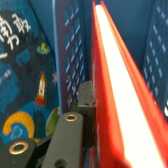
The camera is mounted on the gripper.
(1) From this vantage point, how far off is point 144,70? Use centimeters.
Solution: 19.5 centimeters
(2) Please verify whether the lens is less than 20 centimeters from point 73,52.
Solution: yes
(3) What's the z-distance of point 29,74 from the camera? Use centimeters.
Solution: 17.5 centimeters
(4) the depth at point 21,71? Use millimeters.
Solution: 165 millimeters
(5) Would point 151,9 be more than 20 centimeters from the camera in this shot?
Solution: no
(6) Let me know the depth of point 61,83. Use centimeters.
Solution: 12.8 centimeters
